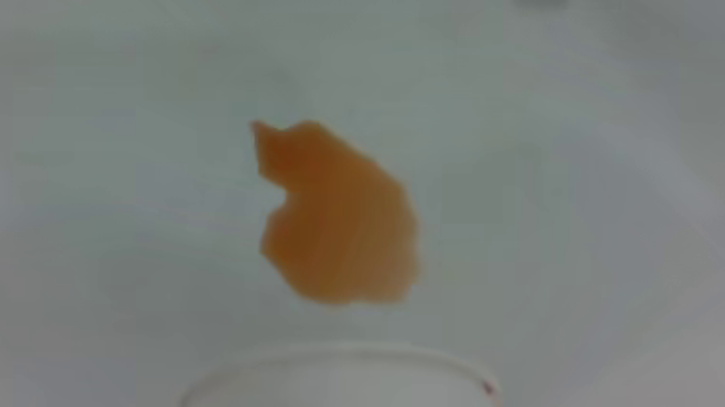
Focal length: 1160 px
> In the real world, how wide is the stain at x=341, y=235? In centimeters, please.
4.4
